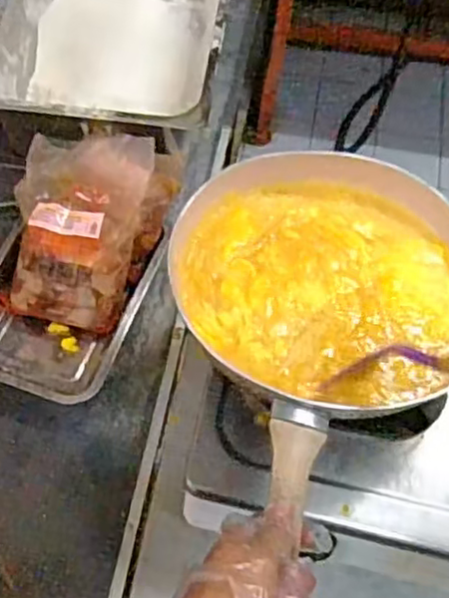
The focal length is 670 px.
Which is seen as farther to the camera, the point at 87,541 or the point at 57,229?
the point at 57,229

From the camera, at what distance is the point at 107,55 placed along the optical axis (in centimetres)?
113.5

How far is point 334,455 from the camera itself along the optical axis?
67.6cm

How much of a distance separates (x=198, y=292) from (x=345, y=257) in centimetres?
16.0

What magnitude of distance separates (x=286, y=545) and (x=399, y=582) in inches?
11.97

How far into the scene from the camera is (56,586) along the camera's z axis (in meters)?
0.69

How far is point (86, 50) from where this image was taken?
3.748 ft

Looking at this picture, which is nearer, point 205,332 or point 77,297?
point 205,332

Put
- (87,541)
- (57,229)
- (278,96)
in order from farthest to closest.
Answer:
(278,96), (57,229), (87,541)

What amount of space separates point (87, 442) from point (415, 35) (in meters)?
1.70

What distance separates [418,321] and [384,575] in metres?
0.28

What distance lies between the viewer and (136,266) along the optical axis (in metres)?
0.86

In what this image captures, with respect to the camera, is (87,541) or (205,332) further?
(87,541)

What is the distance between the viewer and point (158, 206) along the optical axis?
2.857 feet

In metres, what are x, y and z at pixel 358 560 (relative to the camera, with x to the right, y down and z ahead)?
(0.143, 0.284, 0.717)

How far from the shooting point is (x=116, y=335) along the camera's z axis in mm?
829

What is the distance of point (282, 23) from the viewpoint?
1927 mm

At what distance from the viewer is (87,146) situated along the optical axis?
2.682 ft

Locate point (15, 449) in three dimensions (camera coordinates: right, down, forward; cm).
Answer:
(-24.7, 17.8, 75.4)

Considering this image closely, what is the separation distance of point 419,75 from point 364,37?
21.9 cm

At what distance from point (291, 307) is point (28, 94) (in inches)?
24.53

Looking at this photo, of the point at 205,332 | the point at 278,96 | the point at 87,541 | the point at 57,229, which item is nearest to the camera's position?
the point at 205,332

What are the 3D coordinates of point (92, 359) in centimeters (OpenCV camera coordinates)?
(-16.8, 7.7, 82.7)
